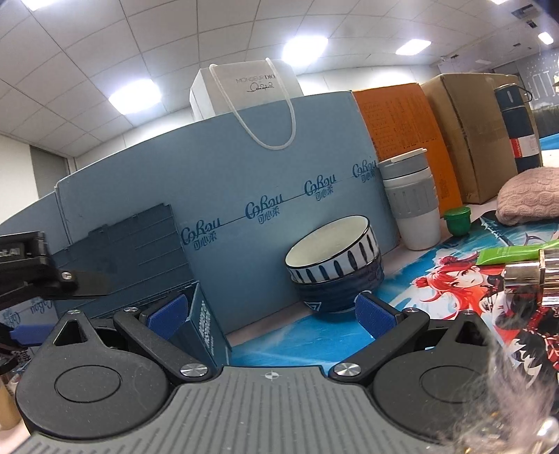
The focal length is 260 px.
Give the pixel coordinates of the grey-white cup. <413, 206>
Need depth of the green cap from the camera. [cm] A rough figure will do. Write numbers in words. thirty-one centimetres
